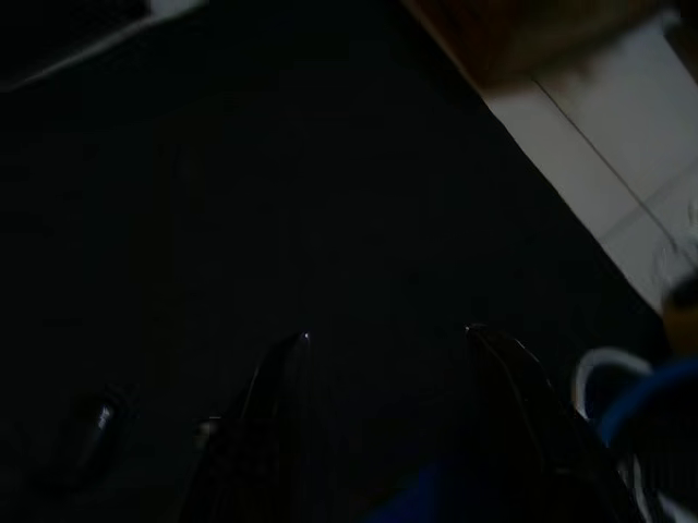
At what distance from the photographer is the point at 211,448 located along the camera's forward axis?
0.074 metres

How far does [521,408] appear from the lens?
7.7 cm

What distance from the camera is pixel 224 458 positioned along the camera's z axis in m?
0.072
